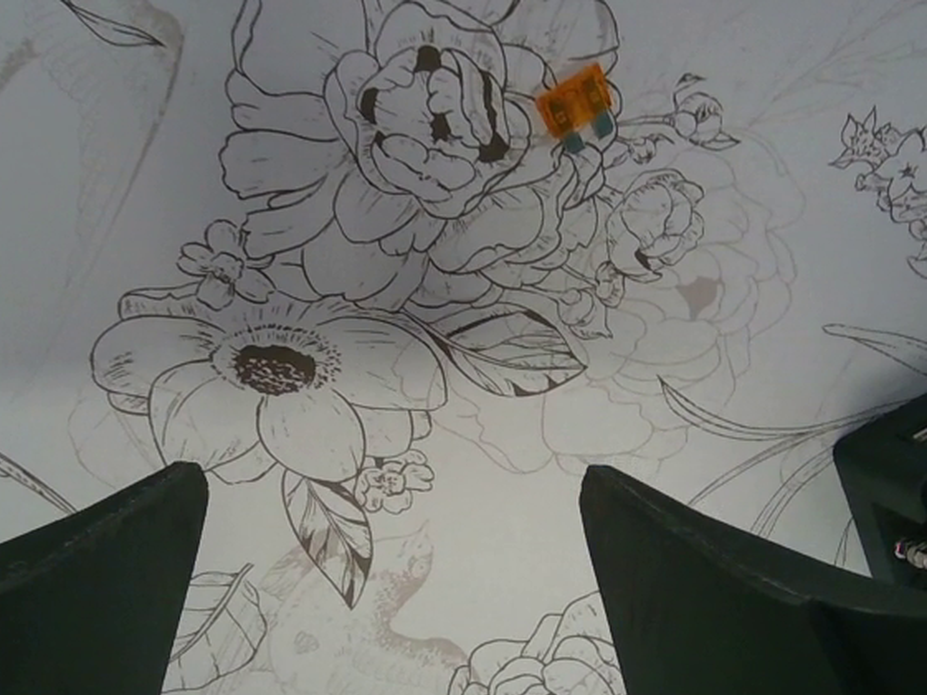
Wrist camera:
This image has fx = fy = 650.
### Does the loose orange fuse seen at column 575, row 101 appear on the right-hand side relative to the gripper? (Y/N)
Y.

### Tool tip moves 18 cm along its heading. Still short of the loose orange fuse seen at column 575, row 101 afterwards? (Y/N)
N.

